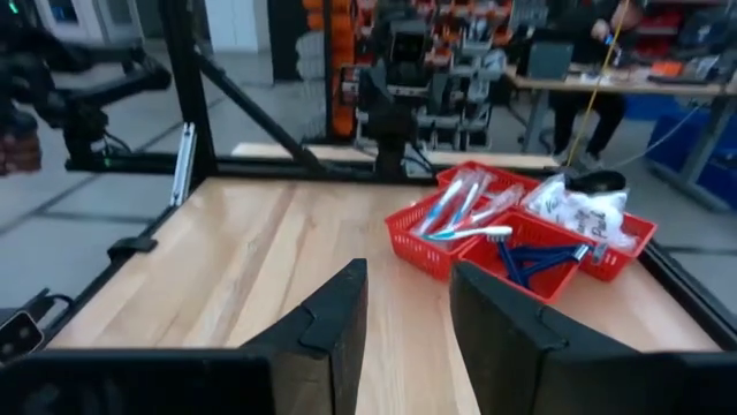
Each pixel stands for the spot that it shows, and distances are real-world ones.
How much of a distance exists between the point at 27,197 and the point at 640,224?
2992 mm

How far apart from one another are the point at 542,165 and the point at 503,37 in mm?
1554

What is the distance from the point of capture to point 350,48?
242.6 cm

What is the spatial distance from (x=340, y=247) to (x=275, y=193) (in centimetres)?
20.5

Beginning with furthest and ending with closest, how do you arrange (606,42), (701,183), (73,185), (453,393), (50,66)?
(701,183) → (73,185) → (606,42) → (50,66) → (453,393)

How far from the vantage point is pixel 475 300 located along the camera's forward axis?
0.083 metres

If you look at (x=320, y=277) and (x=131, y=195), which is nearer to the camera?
(x=320, y=277)

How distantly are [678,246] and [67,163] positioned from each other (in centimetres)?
274.5

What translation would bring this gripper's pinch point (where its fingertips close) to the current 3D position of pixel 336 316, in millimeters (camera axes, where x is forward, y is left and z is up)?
(-40, 17, -2)

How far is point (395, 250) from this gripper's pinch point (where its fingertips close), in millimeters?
418

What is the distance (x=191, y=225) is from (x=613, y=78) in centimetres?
236.8

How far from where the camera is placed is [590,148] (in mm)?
2979

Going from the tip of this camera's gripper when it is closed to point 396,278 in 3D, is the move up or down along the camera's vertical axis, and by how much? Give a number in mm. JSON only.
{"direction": "down", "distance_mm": 73}

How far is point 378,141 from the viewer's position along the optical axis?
68.8 cm

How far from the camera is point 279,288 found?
46.5 centimetres

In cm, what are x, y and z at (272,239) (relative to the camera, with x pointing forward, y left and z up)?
(55.5, 14.6, -4.6)

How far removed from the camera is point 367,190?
2.296 ft

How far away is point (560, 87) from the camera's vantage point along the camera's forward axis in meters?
1.959

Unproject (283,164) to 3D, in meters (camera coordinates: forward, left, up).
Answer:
(0.751, 0.174, 0.089)

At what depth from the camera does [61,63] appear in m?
0.639

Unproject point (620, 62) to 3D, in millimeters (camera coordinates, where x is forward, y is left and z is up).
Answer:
(2346, -1589, 925)

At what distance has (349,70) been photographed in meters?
0.507

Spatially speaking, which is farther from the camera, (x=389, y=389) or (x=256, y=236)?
(x=256, y=236)

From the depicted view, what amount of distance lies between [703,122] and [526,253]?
9.963 ft

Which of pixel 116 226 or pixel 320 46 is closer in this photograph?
pixel 116 226

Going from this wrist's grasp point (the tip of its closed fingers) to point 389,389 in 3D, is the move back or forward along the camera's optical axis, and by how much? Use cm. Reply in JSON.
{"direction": "forward", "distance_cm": 24.4}

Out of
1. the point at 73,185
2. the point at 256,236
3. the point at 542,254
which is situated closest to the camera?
the point at 542,254
